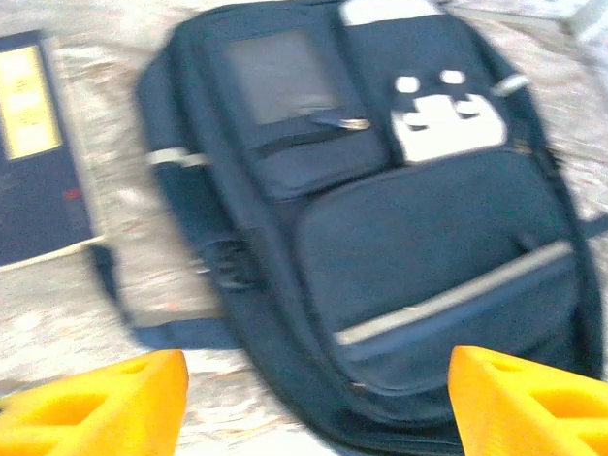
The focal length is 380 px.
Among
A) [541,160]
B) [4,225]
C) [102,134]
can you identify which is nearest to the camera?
[4,225]

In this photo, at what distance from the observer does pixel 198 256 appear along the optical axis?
26.9 centimetres

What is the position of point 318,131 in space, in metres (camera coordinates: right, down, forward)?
(0.012, -0.080, 0.315)

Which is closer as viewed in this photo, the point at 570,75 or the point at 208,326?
the point at 208,326

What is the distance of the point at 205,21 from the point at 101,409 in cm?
33.0

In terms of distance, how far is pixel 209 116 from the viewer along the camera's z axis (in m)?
0.297

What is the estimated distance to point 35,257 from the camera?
262 mm

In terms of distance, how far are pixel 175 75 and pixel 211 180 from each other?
0.323ft

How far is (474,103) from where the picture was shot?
363mm

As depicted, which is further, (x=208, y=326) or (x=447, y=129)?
(x=447, y=129)

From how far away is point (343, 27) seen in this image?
0.355m

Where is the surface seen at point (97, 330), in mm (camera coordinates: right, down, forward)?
(-145, 72, 269)

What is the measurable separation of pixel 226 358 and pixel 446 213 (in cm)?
21.0

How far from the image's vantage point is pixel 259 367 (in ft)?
0.840

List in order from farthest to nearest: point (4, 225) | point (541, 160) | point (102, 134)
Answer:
point (541, 160) → point (102, 134) → point (4, 225)

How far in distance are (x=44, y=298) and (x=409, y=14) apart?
405mm

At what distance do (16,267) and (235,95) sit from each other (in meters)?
0.200

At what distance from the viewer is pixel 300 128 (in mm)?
310

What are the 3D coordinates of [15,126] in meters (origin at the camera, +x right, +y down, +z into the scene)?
(-0.217, -0.076, 0.286)

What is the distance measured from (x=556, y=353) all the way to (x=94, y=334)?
0.351m

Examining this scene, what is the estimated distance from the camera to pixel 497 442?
70 mm

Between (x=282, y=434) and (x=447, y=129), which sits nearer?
(x=282, y=434)

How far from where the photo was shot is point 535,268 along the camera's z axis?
1.025ft
